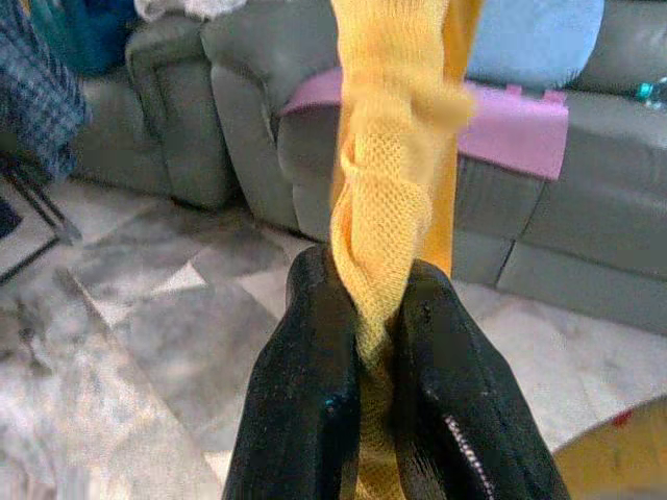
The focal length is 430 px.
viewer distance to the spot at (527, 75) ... 99 cm.
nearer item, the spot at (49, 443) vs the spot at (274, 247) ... The spot at (49, 443).
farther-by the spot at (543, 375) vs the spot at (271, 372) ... 83 cm.
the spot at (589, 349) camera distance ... 94 cm.
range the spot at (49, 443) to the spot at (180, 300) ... 38 cm.
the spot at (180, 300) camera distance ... 105 cm.
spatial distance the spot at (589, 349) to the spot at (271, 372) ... 108 cm.
